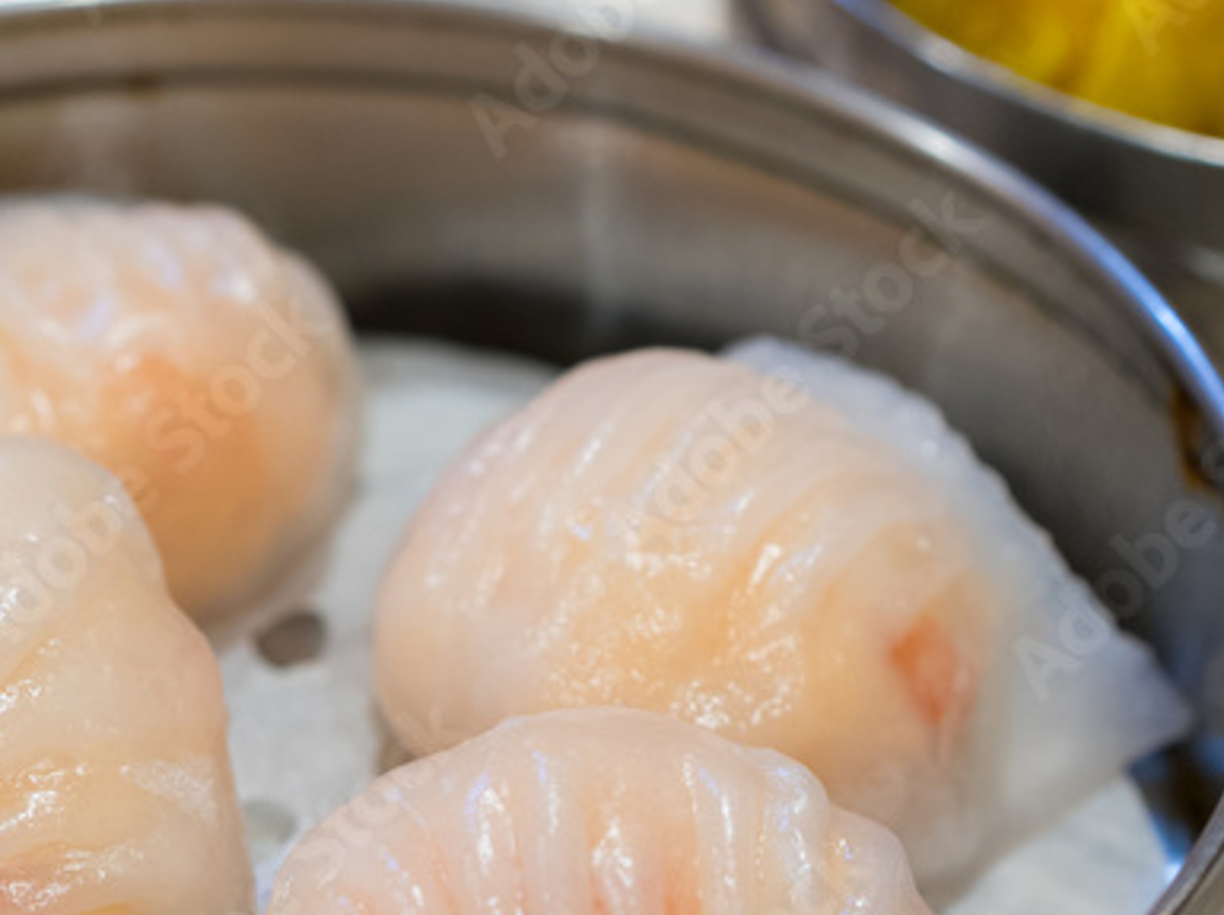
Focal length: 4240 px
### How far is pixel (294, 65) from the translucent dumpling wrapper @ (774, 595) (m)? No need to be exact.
0.07 m

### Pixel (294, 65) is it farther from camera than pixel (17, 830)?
Yes

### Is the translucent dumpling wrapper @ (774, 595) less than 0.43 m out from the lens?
Yes

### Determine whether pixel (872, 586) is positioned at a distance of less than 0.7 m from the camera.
Yes

